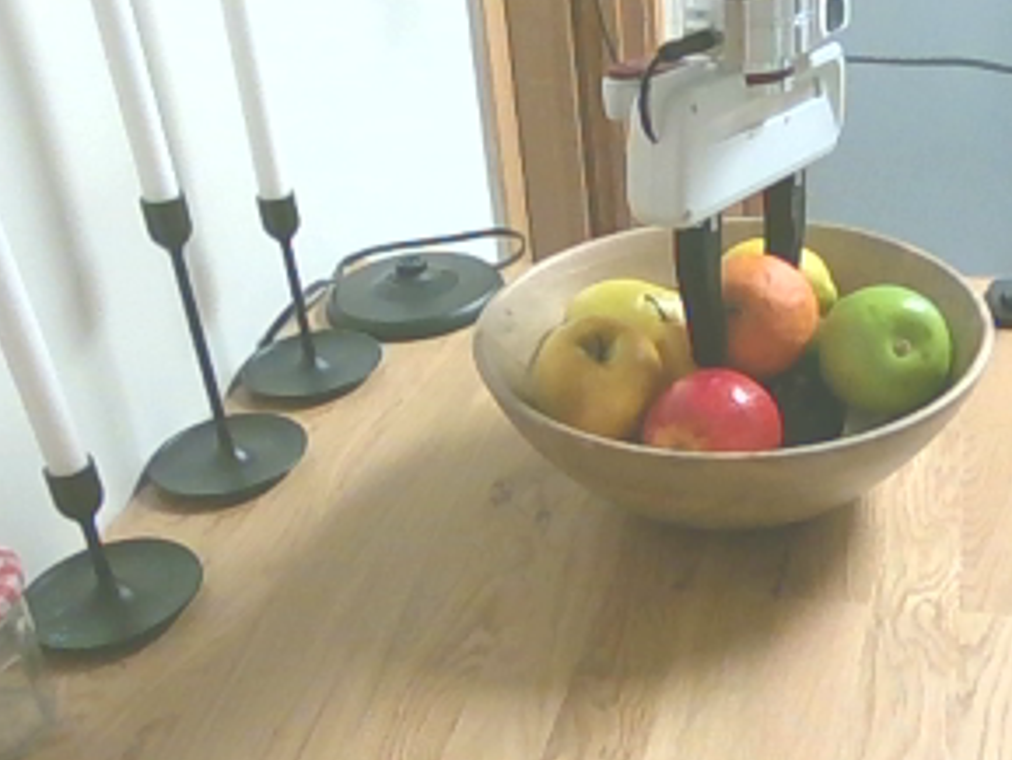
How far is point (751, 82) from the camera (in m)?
0.761
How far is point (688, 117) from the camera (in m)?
0.718
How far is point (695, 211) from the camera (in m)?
0.741
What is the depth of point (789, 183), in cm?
84.5
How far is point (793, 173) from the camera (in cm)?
84.6
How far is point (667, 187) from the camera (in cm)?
72.5
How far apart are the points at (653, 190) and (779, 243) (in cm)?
15.7
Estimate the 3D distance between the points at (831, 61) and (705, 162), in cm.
15.0
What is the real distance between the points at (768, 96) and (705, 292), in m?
0.118
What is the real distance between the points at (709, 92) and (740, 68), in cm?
3.9
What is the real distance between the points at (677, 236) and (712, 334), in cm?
6.4
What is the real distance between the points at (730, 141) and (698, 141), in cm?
3.4
